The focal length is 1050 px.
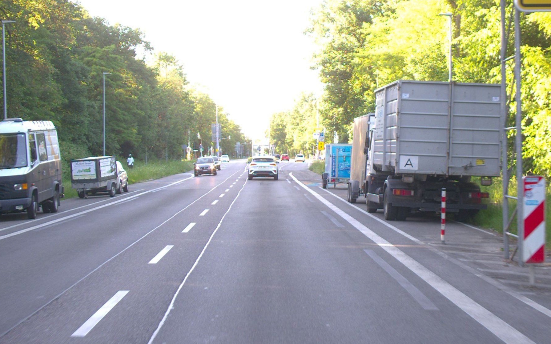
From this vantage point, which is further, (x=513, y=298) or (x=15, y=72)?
(x=15, y=72)

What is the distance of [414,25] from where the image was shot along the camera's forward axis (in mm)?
76162

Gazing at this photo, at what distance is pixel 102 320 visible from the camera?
9.64 meters

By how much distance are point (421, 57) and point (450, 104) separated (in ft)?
144

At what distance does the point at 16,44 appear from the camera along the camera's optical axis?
183ft

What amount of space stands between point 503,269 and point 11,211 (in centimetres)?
1698

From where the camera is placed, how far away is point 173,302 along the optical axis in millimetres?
10833

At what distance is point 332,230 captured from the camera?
21.0 meters

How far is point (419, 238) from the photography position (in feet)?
64.6

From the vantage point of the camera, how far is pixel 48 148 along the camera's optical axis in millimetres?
29021

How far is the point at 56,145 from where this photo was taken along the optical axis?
30.3 meters

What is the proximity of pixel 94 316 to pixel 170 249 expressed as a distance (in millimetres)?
7007

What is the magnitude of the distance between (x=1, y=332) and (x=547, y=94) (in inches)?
1234

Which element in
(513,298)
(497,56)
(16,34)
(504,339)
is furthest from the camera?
(16,34)

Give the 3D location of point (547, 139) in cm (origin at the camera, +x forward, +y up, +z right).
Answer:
(3783, 115, 976)

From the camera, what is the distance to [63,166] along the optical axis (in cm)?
3087

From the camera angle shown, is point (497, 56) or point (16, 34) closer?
point (497, 56)

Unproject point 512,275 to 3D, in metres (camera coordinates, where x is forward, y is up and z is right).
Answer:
(13.61, -1.32, 3.05)

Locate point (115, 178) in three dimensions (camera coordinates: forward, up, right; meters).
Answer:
(42.66, -0.25, -6.47)

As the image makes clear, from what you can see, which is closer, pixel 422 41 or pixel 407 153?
pixel 407 153

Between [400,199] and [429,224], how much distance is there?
867 millimetres

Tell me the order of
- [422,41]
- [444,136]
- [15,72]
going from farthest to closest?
1. [422,41]
2. [15,72]
3. [444,136]

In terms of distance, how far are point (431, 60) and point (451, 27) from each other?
8.01 metres
